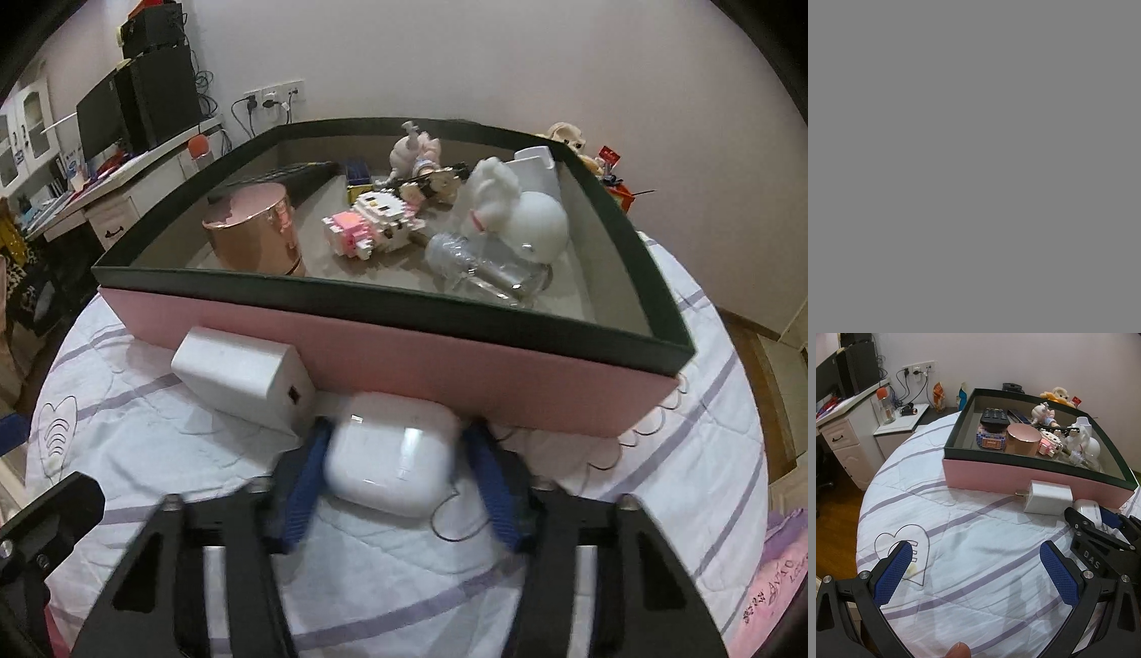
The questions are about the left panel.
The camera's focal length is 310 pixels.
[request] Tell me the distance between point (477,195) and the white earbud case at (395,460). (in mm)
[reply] Approximately 131mm
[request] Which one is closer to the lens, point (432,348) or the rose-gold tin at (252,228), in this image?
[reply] Point (432,348)
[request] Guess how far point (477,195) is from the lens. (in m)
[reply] Approximately 0.144m
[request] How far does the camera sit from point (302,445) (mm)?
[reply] Approximately 96mm
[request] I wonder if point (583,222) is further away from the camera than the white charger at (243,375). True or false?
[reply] True
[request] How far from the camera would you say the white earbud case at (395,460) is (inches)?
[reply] Approximately 3.7in
